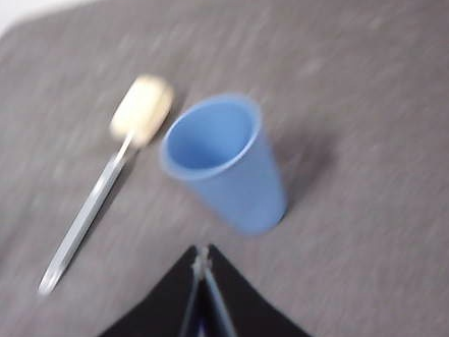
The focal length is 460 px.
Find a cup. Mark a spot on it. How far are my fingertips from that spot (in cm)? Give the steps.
Where the fingertips would meet: pixel (202, 257), depth: about 13.4 cm
Cup: pixel (216, 150), depth: about 40.4 cm
Forward = object depth - fingertip depth = 40.4 - 13.4 = 27.0 cm
Right of the fingertips: about 1.2 cm
Down from the fingertips: about -4.2 cm
Straight-line distance = sqrt(forward^2 + right^2 + down^2) = sqrt(27.0^2 + 1.2^2 + (-4.2)^2) = 27.4 cm
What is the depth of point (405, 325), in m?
0.308
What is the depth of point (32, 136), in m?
0.677
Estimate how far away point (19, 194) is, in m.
0.599
